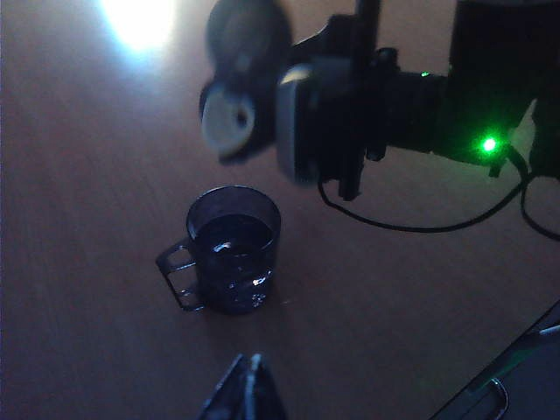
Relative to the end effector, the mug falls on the left.
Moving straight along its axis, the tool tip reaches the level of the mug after 146 mm.
